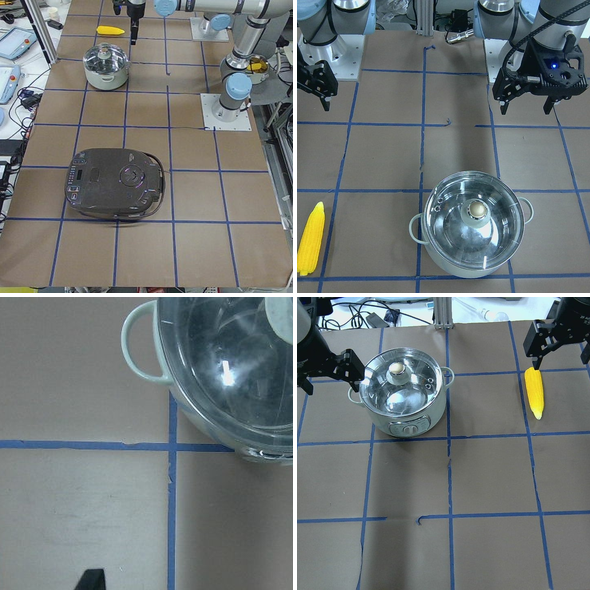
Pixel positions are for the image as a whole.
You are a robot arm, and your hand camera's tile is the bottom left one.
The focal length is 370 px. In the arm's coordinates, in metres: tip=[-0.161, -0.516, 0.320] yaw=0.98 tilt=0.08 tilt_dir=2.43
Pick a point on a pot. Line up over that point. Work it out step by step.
Pot: pixel (287, 386)
Going straight down, the gripper lands at: (202, 487)
Error right in the image ≈ 0.091 m
Error up in the image ≈ 0.115 m
Image right, in the arm's axes = (cos(yaw), sin(yaw)) = (cos(0.98), sin(0.98)) = (0.557, 0.830)
Image up, in the arm's axes = (-sin(yaw), cos(yaw)) = (-0.830, 0.557)
Move = error right × image right + error up × image up = 0.091 × (0.557, 0.830) + 0.115 × (-0.830, 0.557) = (-0.045, 0.140) m
New position = tip + move = (-0.161, -0.516) + (-0.045, 0.140) = (-0.206, -0.376) m
Length of the move = √((-0.045)² + 0.140²) = 0.147 m
Lined up before moving (within 0.02 m)? 0.147 ≥ 0.02, so no
